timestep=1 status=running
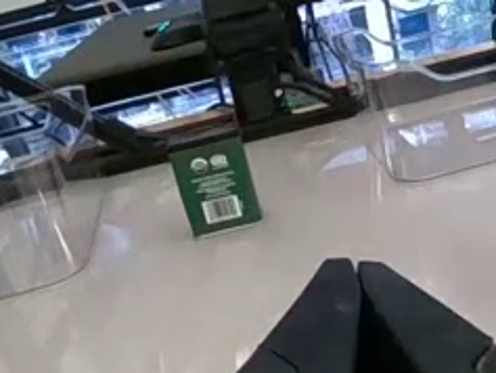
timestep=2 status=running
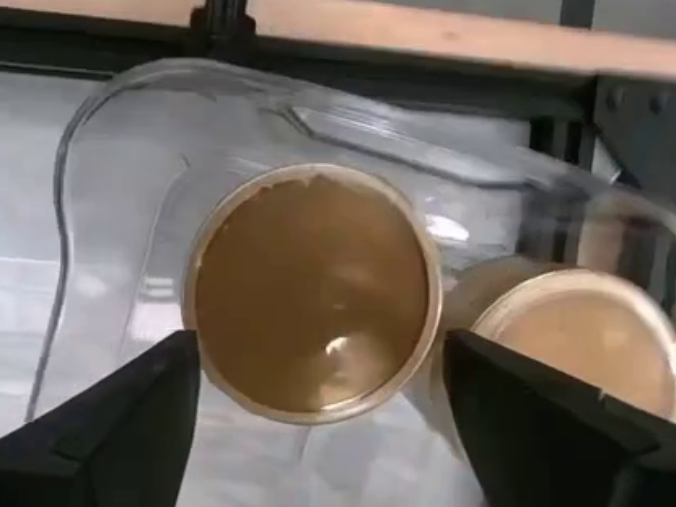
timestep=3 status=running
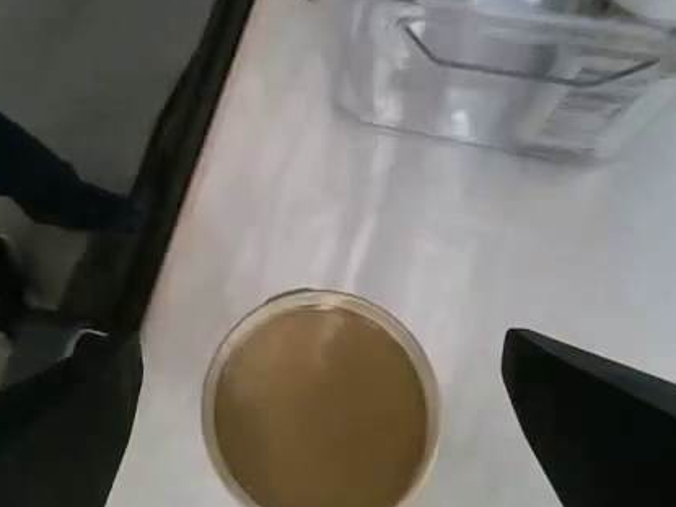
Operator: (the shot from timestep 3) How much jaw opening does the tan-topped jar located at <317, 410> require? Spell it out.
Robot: six centimetres
